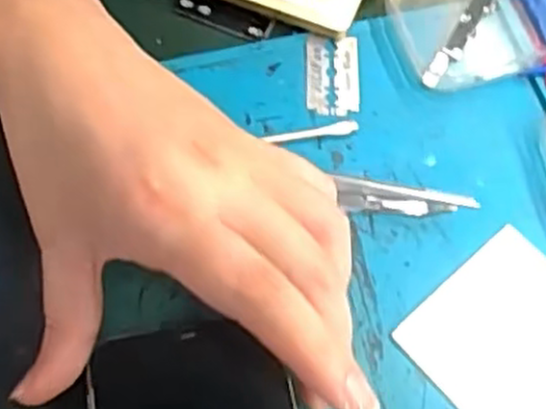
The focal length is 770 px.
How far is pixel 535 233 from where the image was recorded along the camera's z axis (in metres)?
0.311

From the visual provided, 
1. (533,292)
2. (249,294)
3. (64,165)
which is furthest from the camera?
(533,292)

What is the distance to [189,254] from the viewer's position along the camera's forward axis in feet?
0.767

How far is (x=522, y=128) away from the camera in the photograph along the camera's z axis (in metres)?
0.327

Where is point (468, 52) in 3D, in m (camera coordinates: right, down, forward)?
(0.086, -0.067, 0.342)

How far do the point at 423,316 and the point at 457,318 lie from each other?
0.51 inches

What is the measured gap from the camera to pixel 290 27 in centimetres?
34.9

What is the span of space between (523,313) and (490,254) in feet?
0.082

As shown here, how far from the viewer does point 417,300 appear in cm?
29.7

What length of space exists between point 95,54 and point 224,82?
79 millimetres

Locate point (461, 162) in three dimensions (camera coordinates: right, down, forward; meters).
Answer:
(0.078, -0.018, 0.323)

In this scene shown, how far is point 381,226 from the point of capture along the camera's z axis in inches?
12.22

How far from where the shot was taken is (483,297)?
0.297 metres

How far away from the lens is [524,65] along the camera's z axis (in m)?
0.335

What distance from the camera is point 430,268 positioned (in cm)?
30.4

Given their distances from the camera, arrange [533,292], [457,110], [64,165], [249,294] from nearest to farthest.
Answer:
[249,294]
[64,165]
[533,292]
[457,110]

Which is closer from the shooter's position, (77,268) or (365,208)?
(77,268)

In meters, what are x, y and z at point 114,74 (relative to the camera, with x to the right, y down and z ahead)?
(-0.056, -0.046, 0.268)

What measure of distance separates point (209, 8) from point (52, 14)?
97mm

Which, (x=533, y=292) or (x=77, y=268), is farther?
(x=533, y=292)

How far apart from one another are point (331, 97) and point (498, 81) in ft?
0.239

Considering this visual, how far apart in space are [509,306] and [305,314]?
10.5 centimetres
